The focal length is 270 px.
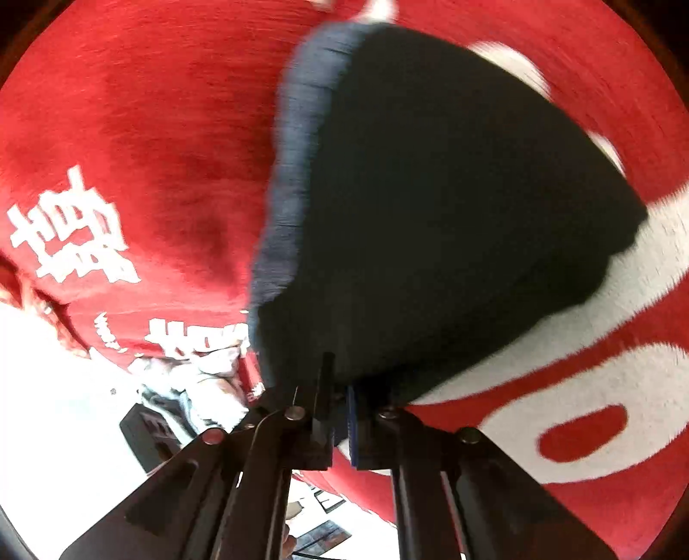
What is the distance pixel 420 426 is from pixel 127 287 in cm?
52.4

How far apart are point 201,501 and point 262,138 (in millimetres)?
235

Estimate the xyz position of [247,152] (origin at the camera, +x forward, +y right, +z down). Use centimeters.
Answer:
(19.7, -7.9, -12.2)

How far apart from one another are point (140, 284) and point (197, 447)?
0.441 meters

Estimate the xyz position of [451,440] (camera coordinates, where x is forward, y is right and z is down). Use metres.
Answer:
(0.067, 0.034, 0.045)

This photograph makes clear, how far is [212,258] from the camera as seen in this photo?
1.092 feet

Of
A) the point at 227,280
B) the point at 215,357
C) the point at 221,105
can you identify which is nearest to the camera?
the point at 221,105

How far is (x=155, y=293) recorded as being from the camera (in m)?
0.400

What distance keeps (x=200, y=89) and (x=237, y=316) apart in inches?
22.90

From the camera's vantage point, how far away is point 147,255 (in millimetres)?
288

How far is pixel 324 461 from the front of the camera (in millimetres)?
71

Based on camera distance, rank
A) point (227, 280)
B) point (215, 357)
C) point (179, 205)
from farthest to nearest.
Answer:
point (215, 357)
point (227, 280)
point (179, 205)

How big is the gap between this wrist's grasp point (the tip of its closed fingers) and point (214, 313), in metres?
0.553

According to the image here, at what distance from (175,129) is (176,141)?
0.039 ft

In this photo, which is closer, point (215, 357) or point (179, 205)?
point (179, 205)

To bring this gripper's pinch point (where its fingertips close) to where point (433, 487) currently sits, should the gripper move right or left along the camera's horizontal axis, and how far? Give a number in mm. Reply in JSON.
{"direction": "right", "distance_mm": 21}

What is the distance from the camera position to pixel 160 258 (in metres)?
0.296

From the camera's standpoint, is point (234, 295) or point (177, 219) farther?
point (234, 295)

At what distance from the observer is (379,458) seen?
0.229ft

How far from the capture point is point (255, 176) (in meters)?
0.227

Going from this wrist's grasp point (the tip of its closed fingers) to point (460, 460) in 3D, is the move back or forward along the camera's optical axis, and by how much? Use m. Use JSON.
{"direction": "back", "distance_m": 0.071}

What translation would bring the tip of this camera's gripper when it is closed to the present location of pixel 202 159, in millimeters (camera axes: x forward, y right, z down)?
(56, -119, -151)

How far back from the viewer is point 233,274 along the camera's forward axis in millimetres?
394

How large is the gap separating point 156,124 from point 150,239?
0.523ft

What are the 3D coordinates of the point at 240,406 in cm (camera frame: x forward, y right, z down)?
(71.6, -30.0, 34.6)

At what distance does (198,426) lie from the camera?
65.8 centimetres

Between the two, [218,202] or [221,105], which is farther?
[218,202]
